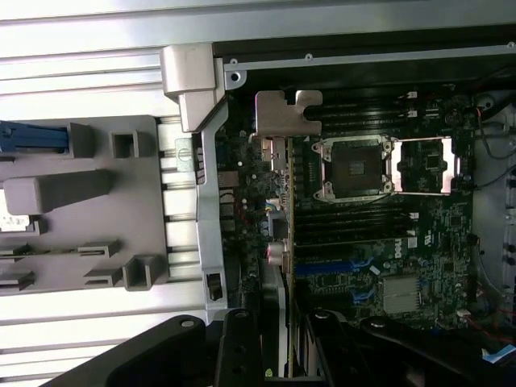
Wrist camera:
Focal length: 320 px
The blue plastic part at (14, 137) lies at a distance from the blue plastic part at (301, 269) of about 31.4 centimetres.
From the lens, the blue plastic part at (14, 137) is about 25.8 centimetres away.
